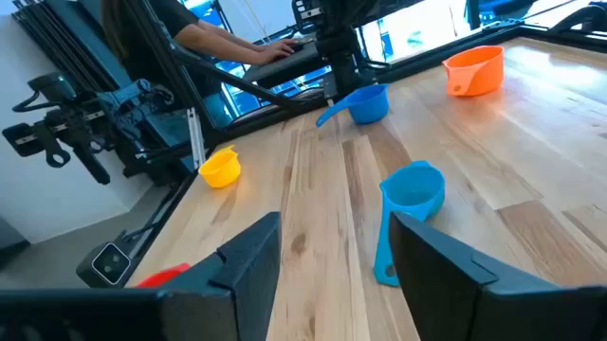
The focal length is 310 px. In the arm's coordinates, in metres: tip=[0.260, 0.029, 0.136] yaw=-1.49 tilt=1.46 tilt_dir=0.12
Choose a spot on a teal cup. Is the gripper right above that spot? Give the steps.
Teal cup: pixel (412, 193)
Going straight down, the gripper lands: below the image
Gap right in the image ≈ 0.056 m
Gap up in the image ≈ 0.188 m
Image right, in the arm's axes = (cos(yaw), sin(yaw)) = (cos(-1.49), sin(-1.49)) = (0.081, -0.997)
Image up, in the arm's axes = (-sin(yaw), cos(yaw)) = (0.997, 0.081)
Move = gap right × image right + gap up × image up = 0.056 × (0.081, -0.997) + 0.188 × (0.997, 0.081) = (0.192, -0.041) m
Goal = tip + move = (0.260, 0.029) + (0.192, -0.041) = (0.452, -0.012) m
Distance to move = √(0.192² + (-0.041)²) = 0.196 m
Lined up (within 0.02 m)? 0.196 ≥ 0.02, so no
